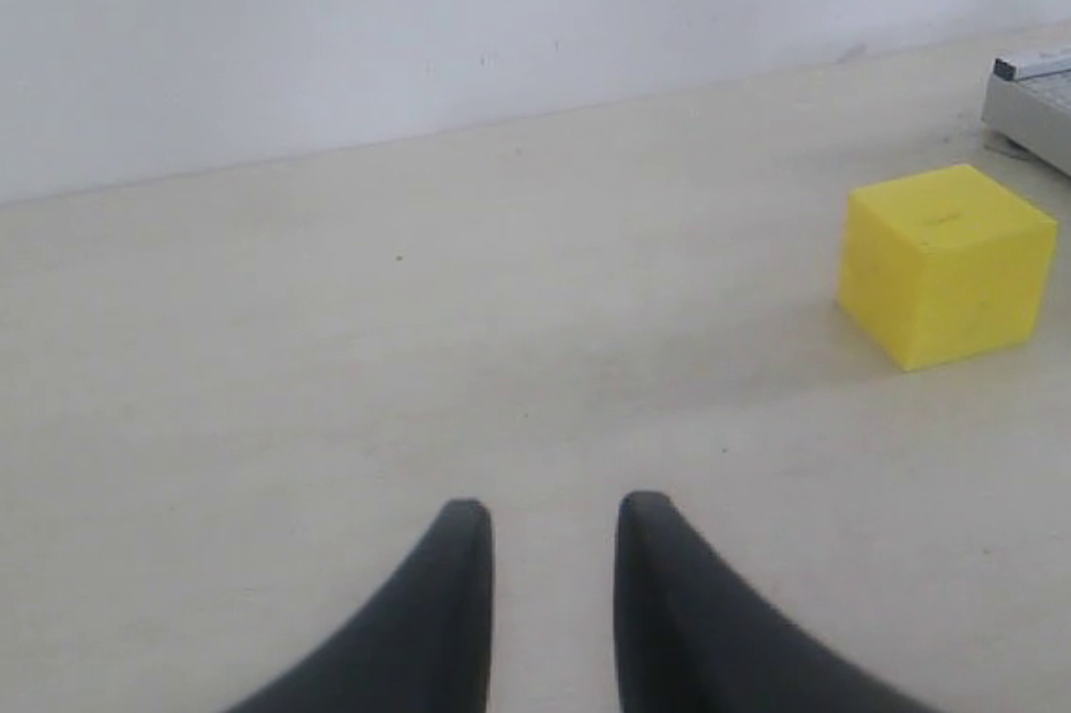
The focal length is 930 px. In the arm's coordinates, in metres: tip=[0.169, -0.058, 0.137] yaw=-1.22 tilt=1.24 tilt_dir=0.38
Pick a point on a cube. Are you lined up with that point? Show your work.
Cube: at (945, 266)
Where the gripper would land if it went straight down: below the image
Offset right in the image ≈ 0.147 m
Offset up in the image ≈ 0.241 m
Image right, in the arm's axes = (cos(yaw), sin(yaw)) = (cos(-1.22), sin(-1.22)) = (0.344, -0.939)
Image up, in the arm's axes = (-sin(yaw), cos(yaw)) = (0.939, 0.344)
Move = offset right × image right + offset up × image up = 0.147 × (0.344, -0.939) + 0.241 × (0.939, 0.344) = (0.277, -0.055) m
Goal = tip + move = (0.169, -0.058) + (0.277, -0.055) = (0.446, -0.113) m
Length of the move = √(0.277² + (-0.055)²) = 0.282 m
Lined up (within 0.02 m)? 0.282 ≥ 0.02, so no
